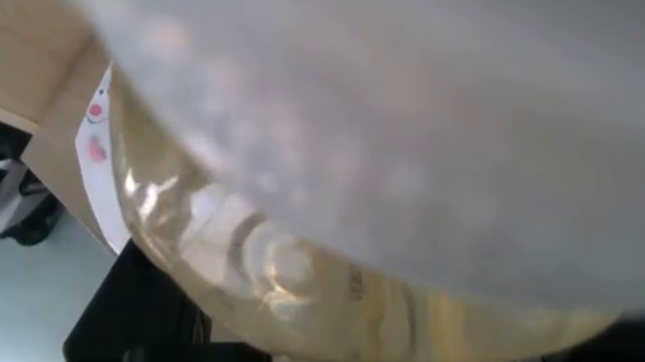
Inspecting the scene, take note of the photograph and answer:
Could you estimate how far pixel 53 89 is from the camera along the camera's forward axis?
720 mm

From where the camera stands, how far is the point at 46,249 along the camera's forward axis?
1819mm

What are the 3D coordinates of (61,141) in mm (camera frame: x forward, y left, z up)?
(654, 406, 60)

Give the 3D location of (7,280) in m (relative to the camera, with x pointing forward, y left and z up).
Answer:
(1.876, 1.393, -0.442)

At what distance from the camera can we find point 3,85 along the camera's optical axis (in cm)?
66.7

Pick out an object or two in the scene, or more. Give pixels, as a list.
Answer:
- bottle (311, 277)

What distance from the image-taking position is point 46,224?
179.7cm

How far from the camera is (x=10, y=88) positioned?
674 mm

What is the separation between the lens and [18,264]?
1.885 m

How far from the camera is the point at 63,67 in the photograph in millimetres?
716

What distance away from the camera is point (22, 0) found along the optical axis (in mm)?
632
